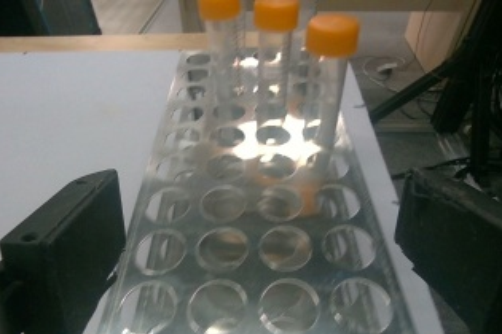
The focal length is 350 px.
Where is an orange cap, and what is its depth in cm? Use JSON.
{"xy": [333, 27], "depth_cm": 14.1}
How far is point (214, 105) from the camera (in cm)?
20.3
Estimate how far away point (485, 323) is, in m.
0.07
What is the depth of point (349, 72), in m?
0.37
